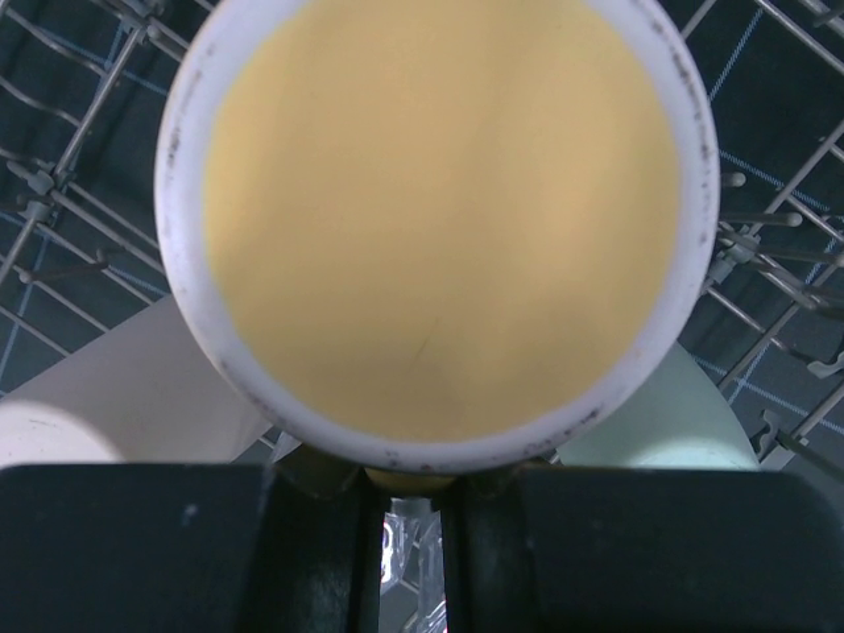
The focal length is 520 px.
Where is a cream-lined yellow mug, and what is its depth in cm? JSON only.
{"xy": [438, 210], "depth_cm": 7.1}
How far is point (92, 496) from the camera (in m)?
0.034
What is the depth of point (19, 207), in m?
0.283
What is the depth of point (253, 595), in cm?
3.1
